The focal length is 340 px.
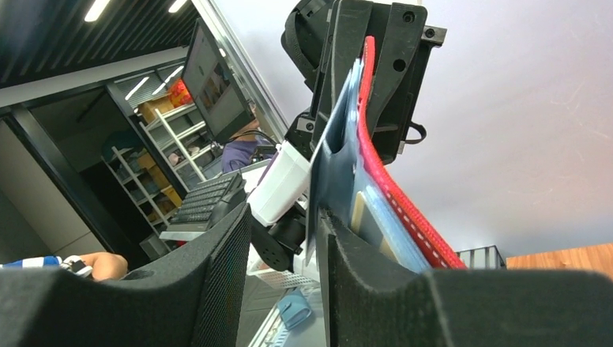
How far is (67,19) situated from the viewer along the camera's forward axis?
9.865ft

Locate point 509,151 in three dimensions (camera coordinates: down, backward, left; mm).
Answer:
(-40, -615, -364)

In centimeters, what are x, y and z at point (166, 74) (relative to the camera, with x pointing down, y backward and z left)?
(-139.2, -469.3, 197.5)

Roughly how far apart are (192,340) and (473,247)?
2.553 ft

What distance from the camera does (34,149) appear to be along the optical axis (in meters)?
3.503

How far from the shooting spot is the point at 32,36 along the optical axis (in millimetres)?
2935

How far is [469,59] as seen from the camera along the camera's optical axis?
0.573 m

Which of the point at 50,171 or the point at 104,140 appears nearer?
the point at 50,171

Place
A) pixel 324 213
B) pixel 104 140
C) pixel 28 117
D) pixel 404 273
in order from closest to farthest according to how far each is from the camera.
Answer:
1. pixel 404 273
2. pixel 324 213
3. pixel 28 117
4. pixel 104 140

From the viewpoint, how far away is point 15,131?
3.464 m

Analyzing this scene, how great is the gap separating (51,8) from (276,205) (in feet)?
11.286

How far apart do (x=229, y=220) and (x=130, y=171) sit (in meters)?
4.694

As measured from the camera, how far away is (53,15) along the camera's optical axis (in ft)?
9.382

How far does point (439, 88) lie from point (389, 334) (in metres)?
0.636

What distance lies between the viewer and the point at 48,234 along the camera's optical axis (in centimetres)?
386.9

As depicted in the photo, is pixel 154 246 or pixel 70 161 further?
pixel 154 246

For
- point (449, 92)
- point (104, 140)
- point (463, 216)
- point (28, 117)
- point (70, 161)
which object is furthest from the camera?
point (104, 140)

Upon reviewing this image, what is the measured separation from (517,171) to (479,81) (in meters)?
0.182

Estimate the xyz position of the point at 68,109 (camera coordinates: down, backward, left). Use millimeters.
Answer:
(-775, -3994, 2886)

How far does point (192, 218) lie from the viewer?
0.771 meters

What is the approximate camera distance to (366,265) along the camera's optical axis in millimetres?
81

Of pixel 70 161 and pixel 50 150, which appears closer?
pixel 50 150

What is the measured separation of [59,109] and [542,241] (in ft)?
15.727
